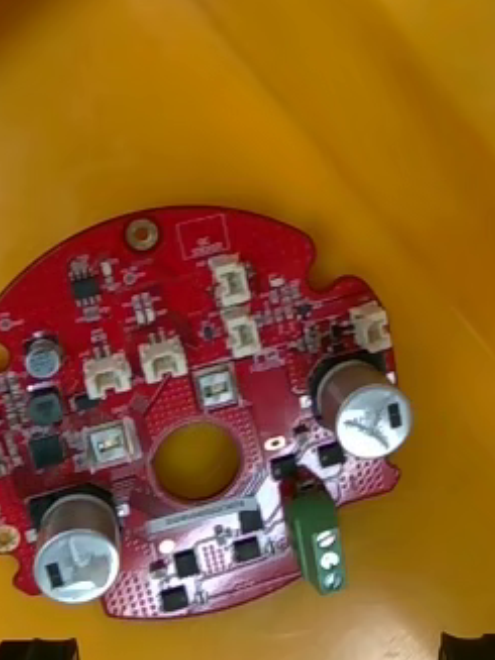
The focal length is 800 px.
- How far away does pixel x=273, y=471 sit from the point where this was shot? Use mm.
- Close to 171 millimetres.
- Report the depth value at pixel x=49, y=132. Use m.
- It's 0.161 metres away.
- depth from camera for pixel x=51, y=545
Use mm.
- I'd say 150 millimetres.
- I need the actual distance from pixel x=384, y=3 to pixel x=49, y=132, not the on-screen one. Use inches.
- Looks like 3.2 inches.
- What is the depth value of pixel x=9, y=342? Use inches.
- Somewhere near 6.0 inches.
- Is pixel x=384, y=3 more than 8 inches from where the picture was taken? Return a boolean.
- false
